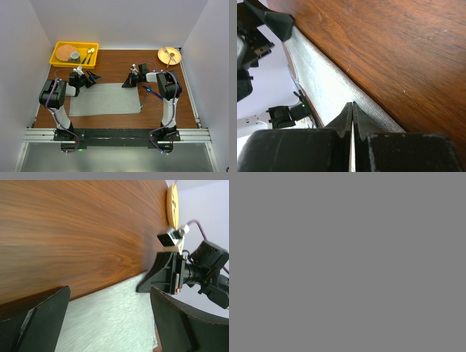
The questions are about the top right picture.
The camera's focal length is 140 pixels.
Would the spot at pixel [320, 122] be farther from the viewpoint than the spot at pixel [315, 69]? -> yes
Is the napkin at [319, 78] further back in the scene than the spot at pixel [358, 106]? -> yes
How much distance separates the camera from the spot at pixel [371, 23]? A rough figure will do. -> 9 centimeters
